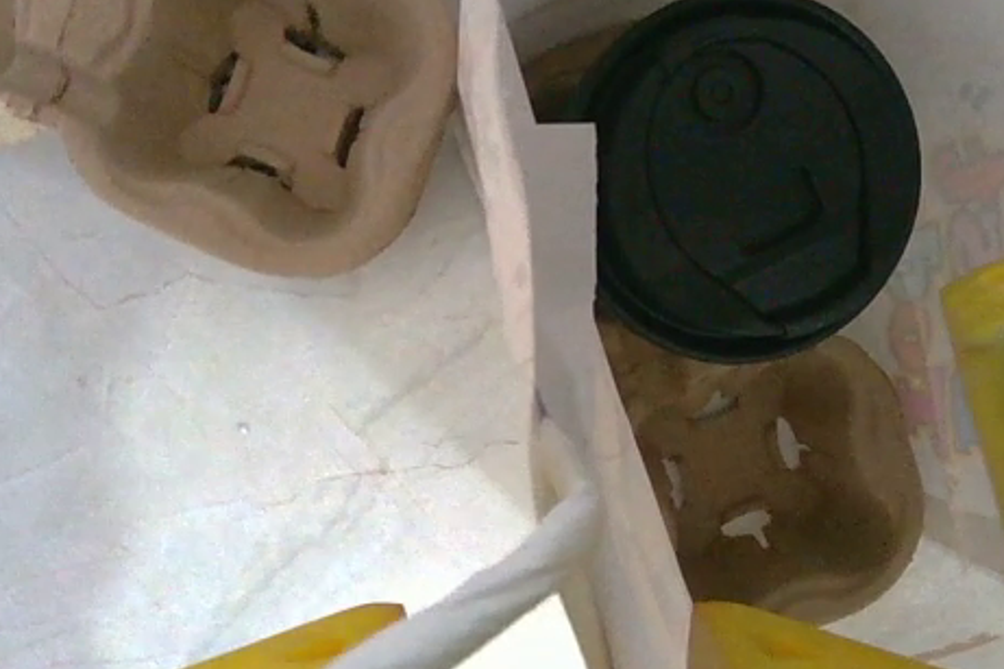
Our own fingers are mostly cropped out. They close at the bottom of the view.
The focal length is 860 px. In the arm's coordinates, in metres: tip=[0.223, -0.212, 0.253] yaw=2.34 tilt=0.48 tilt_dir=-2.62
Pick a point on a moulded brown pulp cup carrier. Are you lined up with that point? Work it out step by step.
Moulded brown pulp cup carrier: at (238, 53)
Going straight down, the gripper lands at: (468, 428)
Offset right in the image ≈ -0.075 m
Offset up in the image ≈ 0.127 m
Image right, in the arm's axes = (cos(yaw), sin(yaw)) = (cos(2.34), sin(2.34)) = (-0.696, 0.718)
Image up, in the arm's axes = (-sin(yaw), cos(yaw)) = (-0.718, -0.696)
Move = offset right × image right + offset up × image up = -0.075 × (-0.696, 0.718) + 0.127 × (-0.718, -0.696) = (-0.039, -0.142) m
Target = tip + move = (0.223, -0.212) + (-0.039, -0.142) = (0.184, -0.354) m
Length of the move = √((-0.039)² + (-0.142)²) = 0.147 m
Lined up (within 0.02 m)? 0.147 ≥ 0.02, so no
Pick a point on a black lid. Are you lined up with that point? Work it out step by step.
Black lid: at (756, 123)
Going straight down, the gripper lands at: (468, 428)
Offset right in the image ≈ 0.058 m
Offset up in the image ≈ 0.080 m
Image right, in the arm's axes = (cos(yaw), sin(yaw)) = (cos(2.34), sin(2.34)) = (-0.696, 0.718)
Image up, in the arm's axes = (-sin(yaw), cos(yaw)) = (-0.718, -0.696)
Move = offset right × image right + offset up × image up = 0.058 × (-0.696, 0.718) + 0.080 × (-0.718, -0.696) = (-0.098, -0.014) m
Target = tip + move = (0.223, -0.212) + (-0.098, -0.014) = (0.125, -0.226) m
Length of the move = √((-0.098)² + (-0.014)²) = 0.099 m
Lined up (within 0.02 m)? 0.099 ≥ 0.02, so no
